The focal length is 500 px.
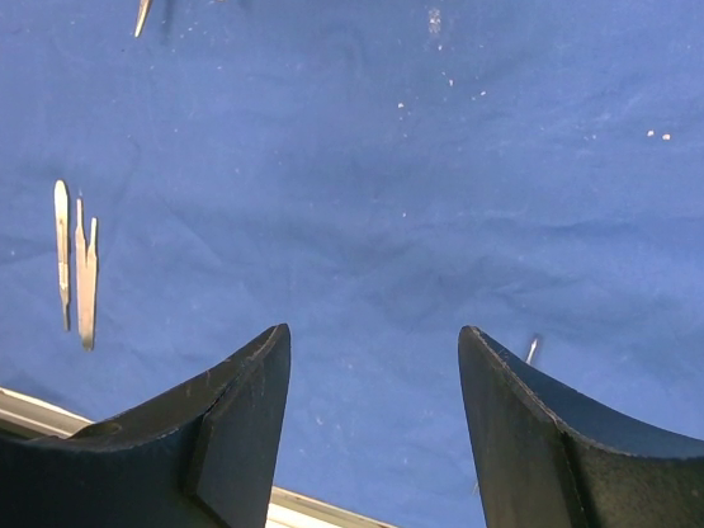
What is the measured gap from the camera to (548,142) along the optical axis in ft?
0.933

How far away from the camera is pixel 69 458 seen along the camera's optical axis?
45 millimetres

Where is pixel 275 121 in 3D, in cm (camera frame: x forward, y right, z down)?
(34.2, -5.1, -9.6)

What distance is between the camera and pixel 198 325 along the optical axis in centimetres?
40.2

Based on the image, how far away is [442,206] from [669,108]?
135 millimetres

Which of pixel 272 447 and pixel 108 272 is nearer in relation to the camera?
pixel 272 447

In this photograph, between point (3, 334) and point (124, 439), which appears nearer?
point (124, 439)

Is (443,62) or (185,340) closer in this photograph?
(443,62)

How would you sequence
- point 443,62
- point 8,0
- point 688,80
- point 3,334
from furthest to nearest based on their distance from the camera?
point 3,334, point 8,0, point 443,62, point 688,80

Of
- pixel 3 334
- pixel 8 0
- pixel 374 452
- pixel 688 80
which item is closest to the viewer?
pixel 688 80

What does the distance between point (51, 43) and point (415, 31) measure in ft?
0.935

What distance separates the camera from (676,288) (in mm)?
273

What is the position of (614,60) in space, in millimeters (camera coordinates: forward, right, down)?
(265, 143, -111)

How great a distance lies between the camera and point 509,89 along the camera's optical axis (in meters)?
0.287

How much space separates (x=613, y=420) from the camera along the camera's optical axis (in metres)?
0.073

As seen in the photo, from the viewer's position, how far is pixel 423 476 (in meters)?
0.364

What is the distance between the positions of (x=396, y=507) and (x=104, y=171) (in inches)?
13.61

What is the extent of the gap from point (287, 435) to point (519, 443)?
0.342 metres

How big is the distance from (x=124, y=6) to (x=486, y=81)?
26.2cm

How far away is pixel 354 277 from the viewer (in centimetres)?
34.4

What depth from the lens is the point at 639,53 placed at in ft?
0.851

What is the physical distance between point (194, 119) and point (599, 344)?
12.26 inches

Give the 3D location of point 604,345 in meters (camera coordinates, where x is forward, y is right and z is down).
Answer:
(0.296, 0.155, 0.050)
